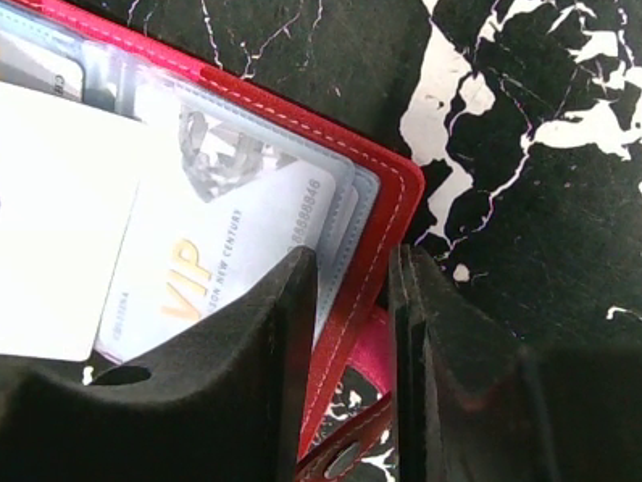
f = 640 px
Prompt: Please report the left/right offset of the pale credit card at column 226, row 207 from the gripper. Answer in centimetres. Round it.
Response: 3cm to the left

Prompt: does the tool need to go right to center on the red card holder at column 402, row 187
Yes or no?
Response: Yes

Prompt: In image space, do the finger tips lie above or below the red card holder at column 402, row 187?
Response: Below

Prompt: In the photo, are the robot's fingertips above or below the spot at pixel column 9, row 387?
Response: Above

